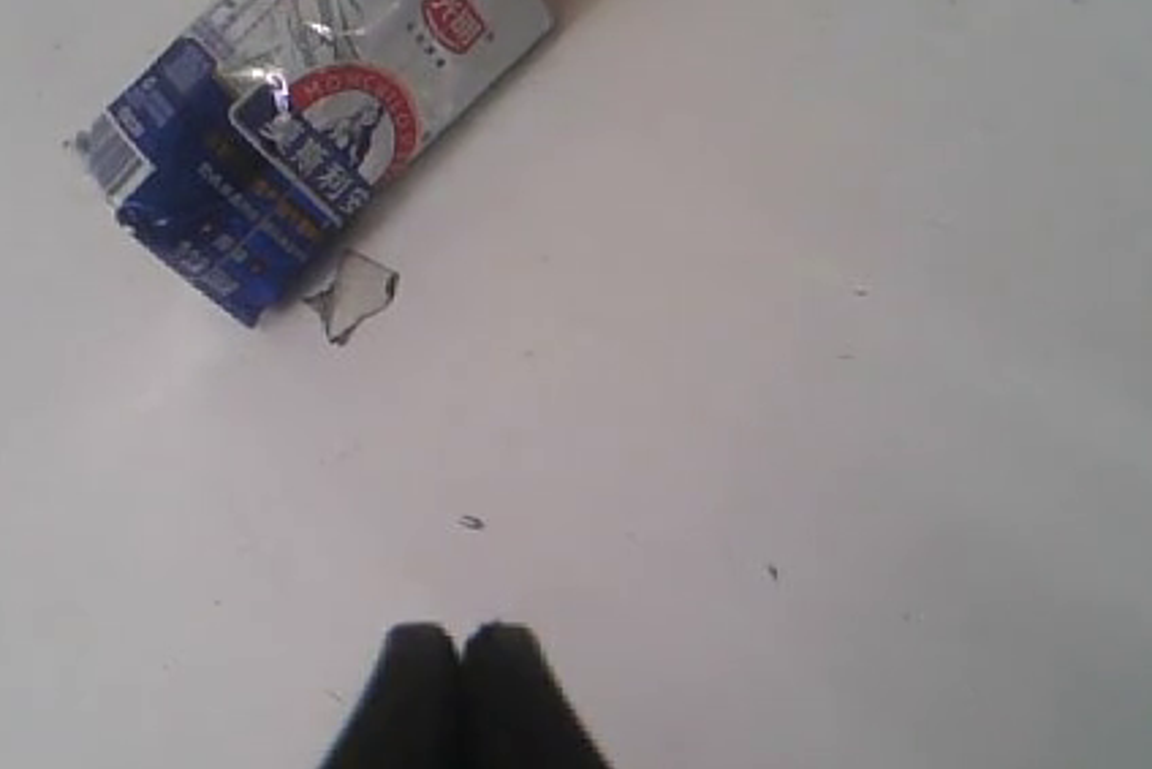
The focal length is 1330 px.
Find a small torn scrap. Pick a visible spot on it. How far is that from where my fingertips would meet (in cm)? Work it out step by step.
Where the fingertips would meet: pixel (461, 723), depth ≈ 12.0 cm
Small torn scrap: pixel (365, 289), depth ≈ 30.3 cm
Forward = object depth − fingertip depth = 30.3 − 12.0 = 18.3 cm
Right of the fingertips ≈ -1.9 cm
Down from the fingertips ≈ -4.9 cm
Straight-line distance = √(forward² + right² + down²) = √(18.3² + (-1.9)² + (-4.9)²) = 19.0 cm
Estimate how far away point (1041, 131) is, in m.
0.235
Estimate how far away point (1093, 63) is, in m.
0.236
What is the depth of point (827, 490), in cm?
22.4
